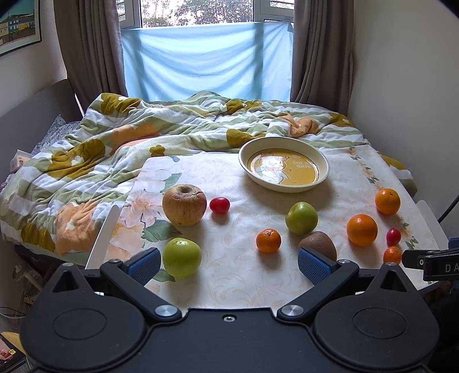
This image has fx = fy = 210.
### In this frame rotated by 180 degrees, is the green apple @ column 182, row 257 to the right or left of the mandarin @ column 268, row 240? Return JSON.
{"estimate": "right"}

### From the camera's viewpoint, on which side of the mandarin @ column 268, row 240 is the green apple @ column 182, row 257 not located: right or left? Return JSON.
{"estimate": "right"}

